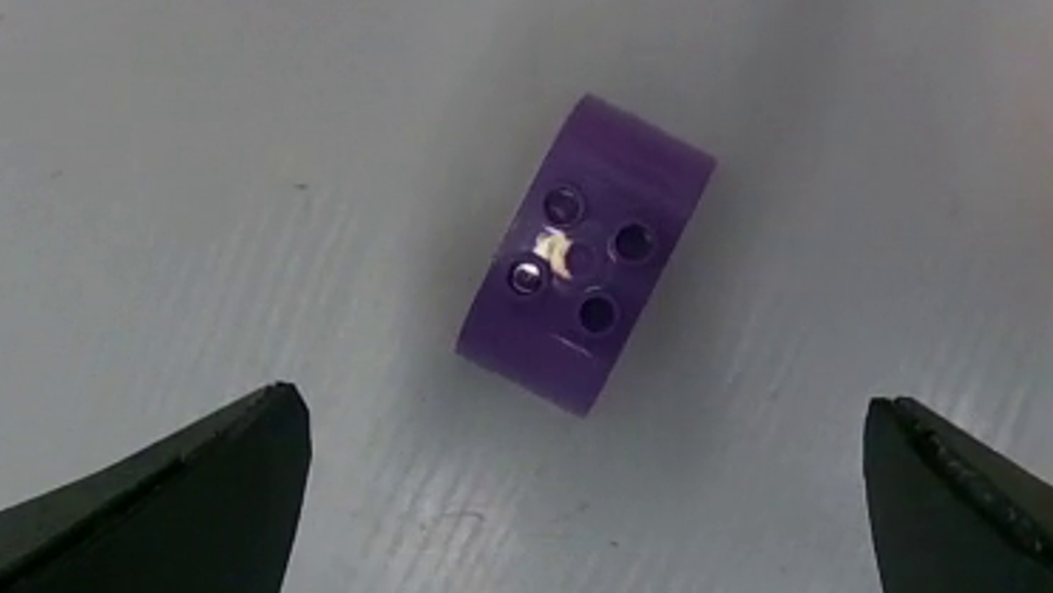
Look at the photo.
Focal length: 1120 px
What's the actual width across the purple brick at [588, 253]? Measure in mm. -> Looks like 31 mm.
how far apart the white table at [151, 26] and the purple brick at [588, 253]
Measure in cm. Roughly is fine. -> roughly 11 cm
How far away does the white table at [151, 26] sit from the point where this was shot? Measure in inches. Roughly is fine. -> Estimated at 9 in.
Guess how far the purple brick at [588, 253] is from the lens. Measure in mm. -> 222 mm from the camera.
